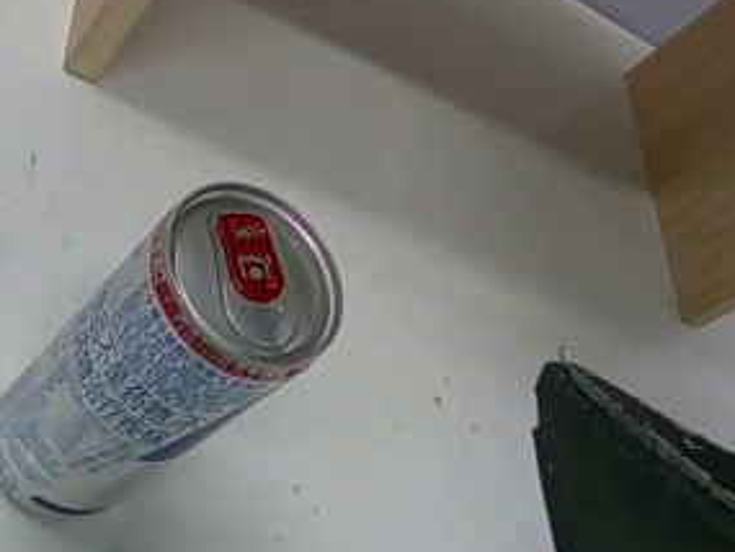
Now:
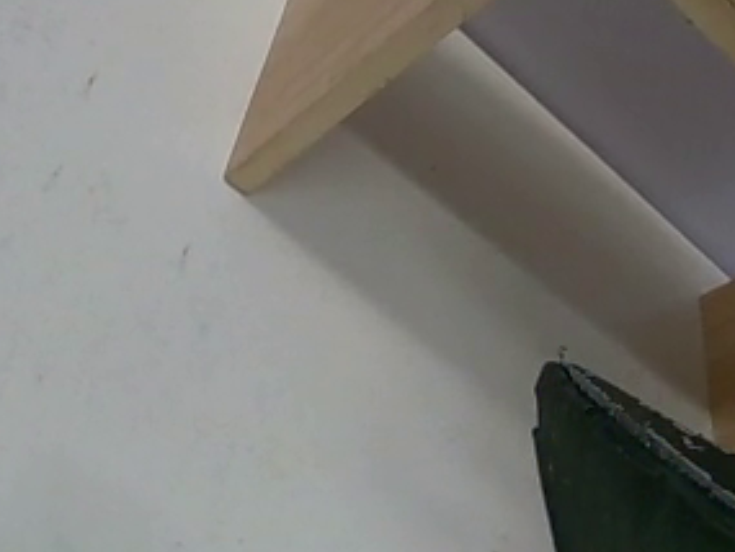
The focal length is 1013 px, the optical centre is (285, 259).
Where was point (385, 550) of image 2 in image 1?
[315, 424]
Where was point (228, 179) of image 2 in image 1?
[68, 69]
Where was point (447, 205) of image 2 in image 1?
[328, 39]
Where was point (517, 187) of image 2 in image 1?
[405, 1]
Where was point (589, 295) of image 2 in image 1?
[502, 100]
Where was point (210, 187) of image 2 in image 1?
[49, 82]
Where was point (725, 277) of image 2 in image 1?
[649, 47]
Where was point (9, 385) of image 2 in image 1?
out of view
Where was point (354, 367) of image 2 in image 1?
hidden
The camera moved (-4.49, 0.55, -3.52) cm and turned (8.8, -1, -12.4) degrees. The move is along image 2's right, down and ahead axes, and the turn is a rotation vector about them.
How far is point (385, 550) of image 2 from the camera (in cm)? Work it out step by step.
Same point in image 1: (315, 424)
Lens distortion: small
With the camera's turn undone = (315, 424) rotated by (-8.8, 1, 12.4) degrees = (279, 593)
Disparity in x = 279 - 385 = -106 px
Pixels from centre = 279 - 285 = -6 px
Depth = (focal length · move right - pixels from centre · move ahead) / disparity = (1013 · (-4.49) - (-6) · (-3.52)) / (-106) = (-4548.37 - 21.12) / (-106) = -4569.49 / (-106) = 43.1 cm
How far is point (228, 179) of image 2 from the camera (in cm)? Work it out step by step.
Same point in image 1: (68, 69)
Lens distortion: small
With the camera's turn undone = (68, 69) rotated by (-8.8, 1, 12.4) degrees = (119, 187)
Disparity in x = 119 - 228 = -109 px
Pixels from centre = 119 - 285 = -166 px
Depth = (focal length · move right - pixels from centre · move ahead) / disparity = (1013 · (-4.49) - (-166) · (-3.52)) / (-109) = (-4548.37 - 584.32) / (-109) = -5132.69 / (-109) = 47.1 cm
